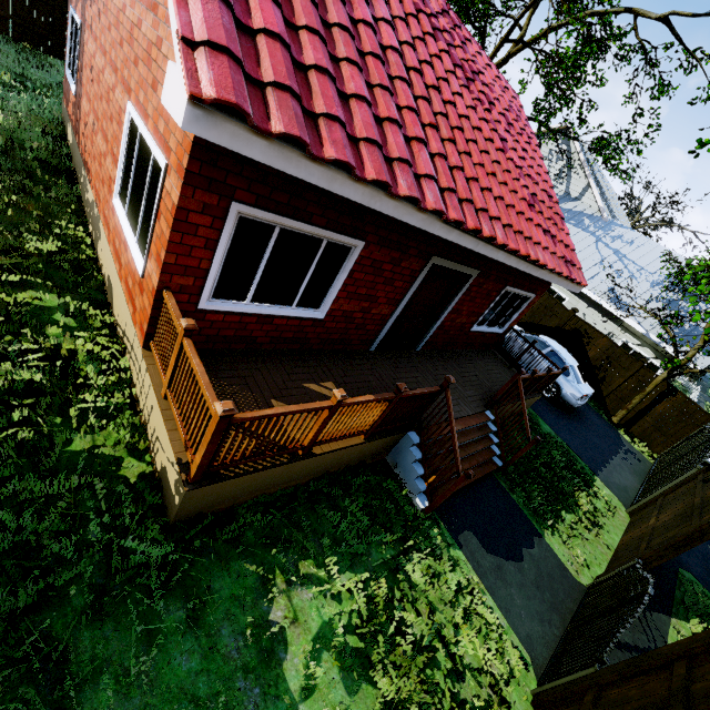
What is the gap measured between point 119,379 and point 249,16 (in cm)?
413

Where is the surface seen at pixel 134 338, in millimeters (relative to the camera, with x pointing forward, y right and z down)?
(4617, -2864, -209)

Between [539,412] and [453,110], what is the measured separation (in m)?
9.13

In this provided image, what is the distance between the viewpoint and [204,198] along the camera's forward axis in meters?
3.56

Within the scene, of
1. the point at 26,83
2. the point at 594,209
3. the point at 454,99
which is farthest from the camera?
the point at 594,209

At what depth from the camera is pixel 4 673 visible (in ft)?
8.13

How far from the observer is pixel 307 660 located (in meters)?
3.46

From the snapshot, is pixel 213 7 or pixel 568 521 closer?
pixel 213 7

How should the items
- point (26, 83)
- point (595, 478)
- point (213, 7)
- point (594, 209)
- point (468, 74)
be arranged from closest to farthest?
1. point (213, 7)
2. point (468, 74)
3. point (595, 478)
4. point (26, 83)
5. point (594, 209)

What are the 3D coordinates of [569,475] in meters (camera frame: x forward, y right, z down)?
(9.06, 5.48, 3.07)

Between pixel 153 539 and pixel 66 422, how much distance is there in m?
1.72

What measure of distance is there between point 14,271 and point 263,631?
233 inches

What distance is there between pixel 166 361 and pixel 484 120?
24.4 feet

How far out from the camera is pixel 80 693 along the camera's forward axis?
263cm

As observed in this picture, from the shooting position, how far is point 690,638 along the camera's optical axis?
3381mm

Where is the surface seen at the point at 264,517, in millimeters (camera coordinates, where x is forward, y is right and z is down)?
(4223, -1075, 1933)

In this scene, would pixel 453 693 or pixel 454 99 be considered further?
pixel 454 99

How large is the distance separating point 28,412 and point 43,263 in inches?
122

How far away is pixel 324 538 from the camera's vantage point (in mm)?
4406

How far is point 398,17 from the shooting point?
5.45 metres

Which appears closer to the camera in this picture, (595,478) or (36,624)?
(36,624)

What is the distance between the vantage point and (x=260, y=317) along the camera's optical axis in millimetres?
5094

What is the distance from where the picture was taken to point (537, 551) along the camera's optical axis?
643 centimetres
